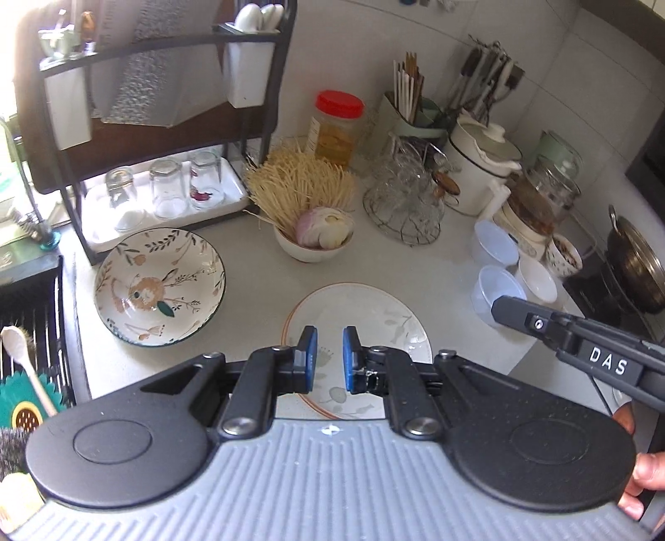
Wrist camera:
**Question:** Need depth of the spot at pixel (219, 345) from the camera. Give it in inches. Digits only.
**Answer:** 13.8

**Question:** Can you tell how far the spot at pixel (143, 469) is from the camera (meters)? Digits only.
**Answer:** 0.040

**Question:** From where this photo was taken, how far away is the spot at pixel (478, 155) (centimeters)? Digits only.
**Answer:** 57.6

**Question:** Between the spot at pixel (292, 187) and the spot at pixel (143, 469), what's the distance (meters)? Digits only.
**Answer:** 0.392

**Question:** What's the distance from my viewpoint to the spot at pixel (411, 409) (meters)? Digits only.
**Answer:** 0.066

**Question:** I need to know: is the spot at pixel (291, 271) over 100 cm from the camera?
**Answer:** No

